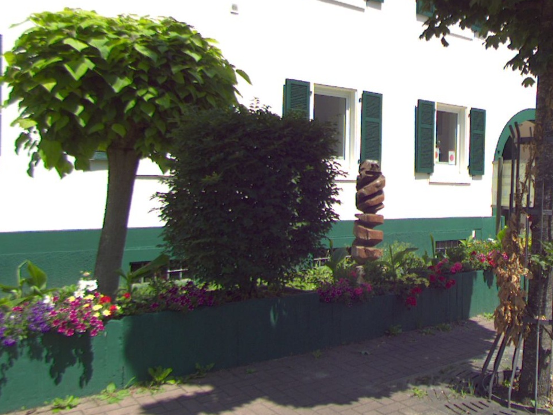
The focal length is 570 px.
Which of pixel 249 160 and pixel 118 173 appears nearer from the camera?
pixel 249 160

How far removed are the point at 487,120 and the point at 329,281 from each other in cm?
715

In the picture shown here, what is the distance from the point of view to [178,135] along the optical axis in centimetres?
424

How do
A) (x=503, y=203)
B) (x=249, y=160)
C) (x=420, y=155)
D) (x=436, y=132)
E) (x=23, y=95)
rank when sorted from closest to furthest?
(x=249, y=160), (x=23, y=95), (x=503, y=203), (x=420, y=155), (x=436, y=132)

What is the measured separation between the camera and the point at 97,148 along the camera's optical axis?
21.2 feet

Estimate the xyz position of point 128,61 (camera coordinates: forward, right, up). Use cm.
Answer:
(563, -136, 132)

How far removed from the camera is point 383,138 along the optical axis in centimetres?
1144

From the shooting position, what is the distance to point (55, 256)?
8.47 m

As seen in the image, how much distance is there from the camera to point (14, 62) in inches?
213

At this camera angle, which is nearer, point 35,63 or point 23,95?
point 35,63

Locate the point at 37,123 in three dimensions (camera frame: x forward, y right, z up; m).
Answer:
(5.54, -2.10, 0.74)

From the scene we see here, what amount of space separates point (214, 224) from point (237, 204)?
21cm

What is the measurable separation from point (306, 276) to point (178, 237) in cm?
463

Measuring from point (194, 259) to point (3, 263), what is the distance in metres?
5.10

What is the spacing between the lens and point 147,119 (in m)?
5.53

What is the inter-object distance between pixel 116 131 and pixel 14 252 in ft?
11.5

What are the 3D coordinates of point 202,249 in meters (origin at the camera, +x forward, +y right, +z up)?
(4.12, -0.49, -0.28)

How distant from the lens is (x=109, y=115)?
19.3ft

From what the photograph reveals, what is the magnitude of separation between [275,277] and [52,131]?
12.7 feet

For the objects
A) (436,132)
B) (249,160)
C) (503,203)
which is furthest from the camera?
(436,132)

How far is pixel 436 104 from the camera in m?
12.3

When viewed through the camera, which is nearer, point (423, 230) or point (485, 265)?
point (485, 265)

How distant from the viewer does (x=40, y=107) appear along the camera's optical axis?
17.8ft
